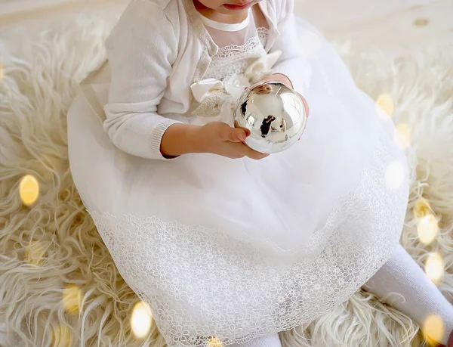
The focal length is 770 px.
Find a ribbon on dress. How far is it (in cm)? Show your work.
Pixel: (229, 89)
Edge pixels: (192, 114), (281, 54)
Size in the image = √((281 - 192)² + (114 - 54)²) = 107 px
True size ≈ 15.5 cm
Depth = focal length · true size / size in the image = 770 · 15.5 / 107 = 111.5 cm
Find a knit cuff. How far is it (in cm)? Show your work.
Pixel: (158, 139)
Edge pixels: (156, 158), (165, 119)
Size in the image = √((165 - 156)² + (158 - 119)²) = 40 px
True size ≈ 5.6 cm
Depth = focal length · true size / size in the image = 770 · 5.6 / 40 = 107.8 cm
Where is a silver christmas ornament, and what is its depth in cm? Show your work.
Pixel: (271, 116)
Edge pixels: (250, 87), (291, 146)
Size in the image = √((291 - 250)² + (146 - 87)²) = 72 px
True size ≈ 8.8 cm
Depth = focal length · true size / size in the image = 770 · 8.8 / 72 = 94.1 cm
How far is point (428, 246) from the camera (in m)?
1.250
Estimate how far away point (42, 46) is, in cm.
141.3
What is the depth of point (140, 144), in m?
1.090
